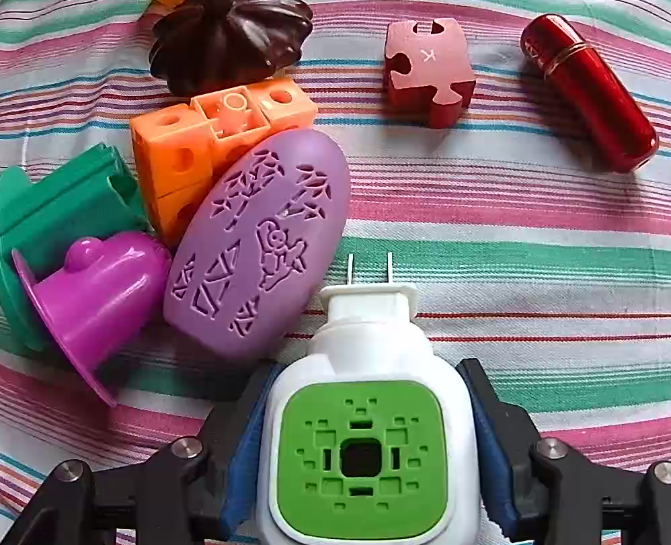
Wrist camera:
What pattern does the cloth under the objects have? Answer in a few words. Multicoloured stripes
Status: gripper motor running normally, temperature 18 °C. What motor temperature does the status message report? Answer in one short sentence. The motor temperature is 18 °C.
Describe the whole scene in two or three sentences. Several small, colourful objects are spread over a striped cloth, including orange joined cubes, a purple oval, a red cylinder and a reddish jigsaw-shaped block. At the bottom, a black gripper with blue pads is around a white and green device with two metal prongs.
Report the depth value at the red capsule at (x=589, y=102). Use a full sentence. The estimated depth of the red capsule at (x=589, y=102) from the camera is 119 millimeters.
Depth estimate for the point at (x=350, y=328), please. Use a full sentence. The point at (x=350, y=328) has a depth from the camera of 98 millimeters.
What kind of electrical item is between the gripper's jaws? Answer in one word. Plug
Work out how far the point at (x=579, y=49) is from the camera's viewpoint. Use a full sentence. Along the camera's viewing axis, the point at (x=579, y=49) is 117 millimeters out.
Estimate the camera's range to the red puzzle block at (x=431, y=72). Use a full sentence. Measured from the camera, the red puzzle block at (x=431, y=72) is 129 millimeters away.
